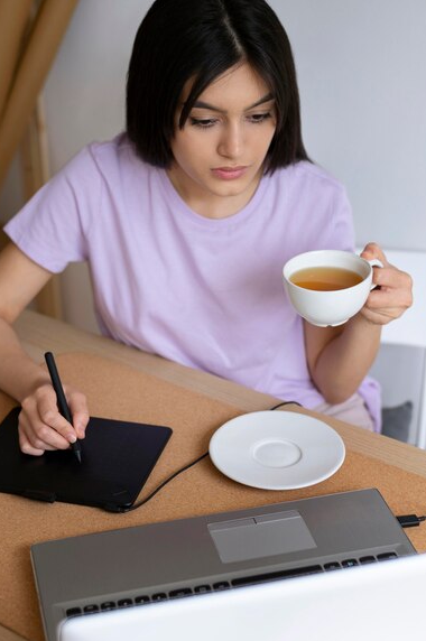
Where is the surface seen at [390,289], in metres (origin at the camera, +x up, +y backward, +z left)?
(0.04, -1.17, -0.25)

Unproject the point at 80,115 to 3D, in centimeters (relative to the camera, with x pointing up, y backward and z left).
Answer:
(50, -205, 32)

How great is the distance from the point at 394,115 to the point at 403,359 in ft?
1.80

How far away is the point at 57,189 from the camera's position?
1433 mm

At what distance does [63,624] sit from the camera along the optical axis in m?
0.61

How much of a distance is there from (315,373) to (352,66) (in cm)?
60

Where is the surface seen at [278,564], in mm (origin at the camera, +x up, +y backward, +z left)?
(-258, -893, -70)

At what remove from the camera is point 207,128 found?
49.2 inches

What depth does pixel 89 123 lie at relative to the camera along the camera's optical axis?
2044mm

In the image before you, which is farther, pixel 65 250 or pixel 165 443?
pixel 65 250

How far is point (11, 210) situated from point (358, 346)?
1351 mm

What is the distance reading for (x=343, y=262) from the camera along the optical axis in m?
1.18

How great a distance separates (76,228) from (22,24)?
26.3 inches

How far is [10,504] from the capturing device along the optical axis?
1.02m

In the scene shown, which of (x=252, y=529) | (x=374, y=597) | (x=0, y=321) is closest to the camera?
(x=374, y=597)

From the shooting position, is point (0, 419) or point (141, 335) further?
point (141, 335)

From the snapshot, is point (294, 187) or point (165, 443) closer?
point (165, 443)

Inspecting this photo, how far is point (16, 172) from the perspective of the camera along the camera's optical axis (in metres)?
2.32

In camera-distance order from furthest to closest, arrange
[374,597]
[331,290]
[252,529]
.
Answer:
[331,290] → [252,529] → [374,597]

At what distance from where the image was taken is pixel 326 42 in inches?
63.9

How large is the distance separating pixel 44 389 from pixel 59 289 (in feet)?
4.06

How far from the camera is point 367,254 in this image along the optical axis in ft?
3.87

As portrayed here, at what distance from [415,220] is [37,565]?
110 cm
